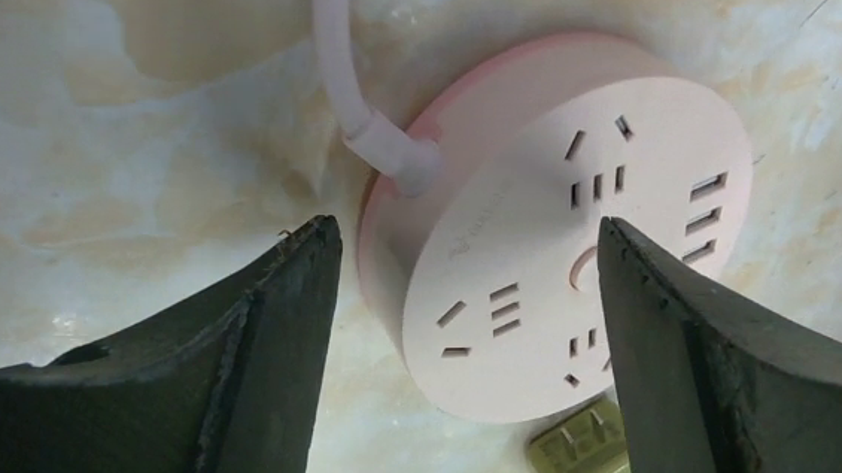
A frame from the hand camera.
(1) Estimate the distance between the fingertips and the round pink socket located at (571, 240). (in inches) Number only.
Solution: 1.0
